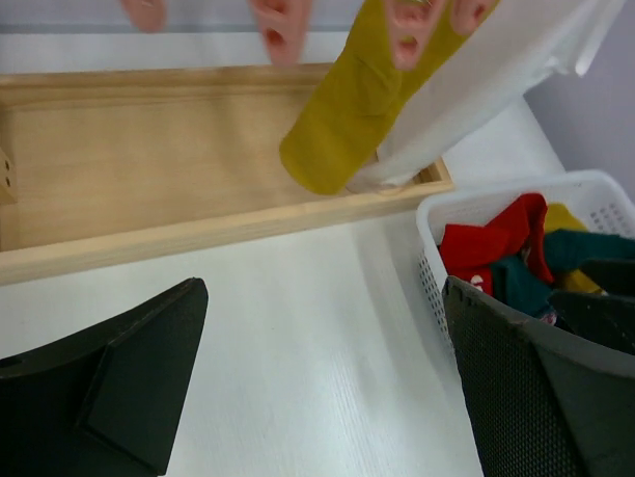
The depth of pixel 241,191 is 53 cm.
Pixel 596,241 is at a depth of 53 cm.
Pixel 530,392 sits 9 cm from the camera.
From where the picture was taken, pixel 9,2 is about 54 cm away.
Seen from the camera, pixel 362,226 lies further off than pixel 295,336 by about 8 cm.
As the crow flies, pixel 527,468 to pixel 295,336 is 40 cm.
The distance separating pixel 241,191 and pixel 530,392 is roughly 48 cm.
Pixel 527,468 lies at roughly 9 cm from the camera.
